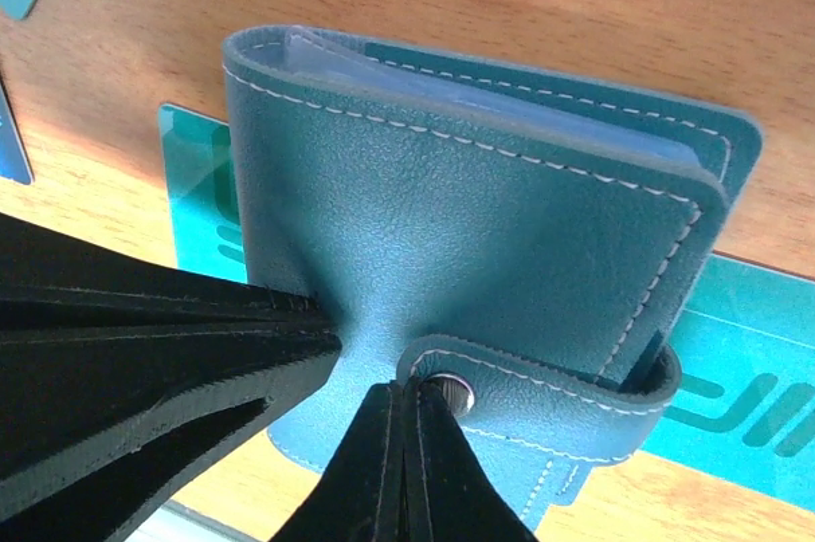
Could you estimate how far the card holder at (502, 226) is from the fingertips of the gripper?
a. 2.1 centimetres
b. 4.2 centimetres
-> b
